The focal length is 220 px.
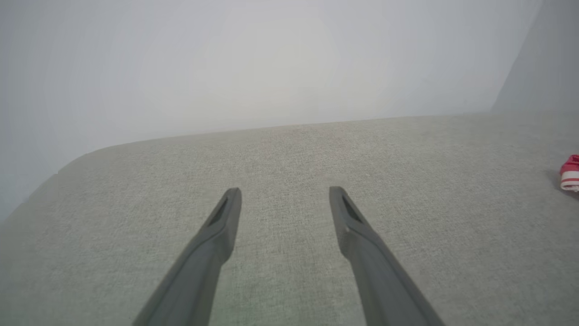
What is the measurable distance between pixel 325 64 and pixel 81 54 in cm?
51.5

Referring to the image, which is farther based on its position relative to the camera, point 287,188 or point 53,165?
point 53,165

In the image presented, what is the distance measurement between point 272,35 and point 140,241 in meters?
0.44

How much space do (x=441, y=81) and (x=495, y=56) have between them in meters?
0.15

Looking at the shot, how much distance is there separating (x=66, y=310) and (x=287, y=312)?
0.543 feet

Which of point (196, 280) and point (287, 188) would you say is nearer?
point (196, 280)

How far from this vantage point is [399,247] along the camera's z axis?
0.581 ft

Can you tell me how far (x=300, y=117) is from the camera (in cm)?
56.9

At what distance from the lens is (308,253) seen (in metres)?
0.18

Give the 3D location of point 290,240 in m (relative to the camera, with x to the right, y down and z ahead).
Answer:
(0.001, 0.073, 0.189)

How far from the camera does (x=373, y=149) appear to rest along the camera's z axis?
296 millimetres

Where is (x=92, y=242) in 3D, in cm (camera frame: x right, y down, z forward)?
(-18.8, 8.3, 20.3)

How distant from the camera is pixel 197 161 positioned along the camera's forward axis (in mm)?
304

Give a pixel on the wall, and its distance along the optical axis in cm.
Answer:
(271,58), 48.8 cm

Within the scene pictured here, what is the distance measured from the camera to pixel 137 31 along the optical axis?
1.394ft

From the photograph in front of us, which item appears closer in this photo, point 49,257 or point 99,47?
point 49,257

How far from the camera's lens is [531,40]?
1.779 feet

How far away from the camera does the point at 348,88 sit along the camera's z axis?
0.55 m
